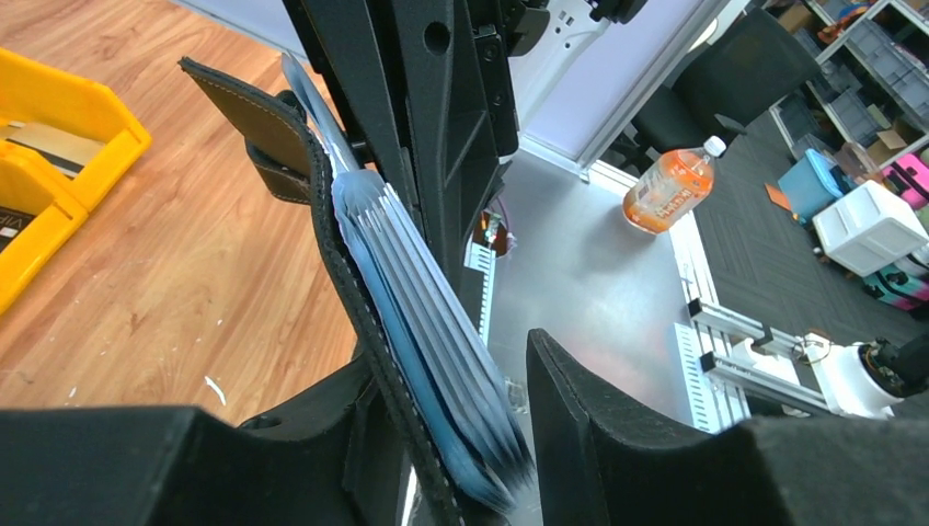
Q1. Check the length of the bottle at (672, 186). [cm]
A1. 20.4

Q2. Would a ruler show the bottle at (672, 186) as wider than 5.5cm? Yes or no?
A2. Yes

Q3. From the camera, how far is the bottle at (672, 186) in cm?
A3. 82.3

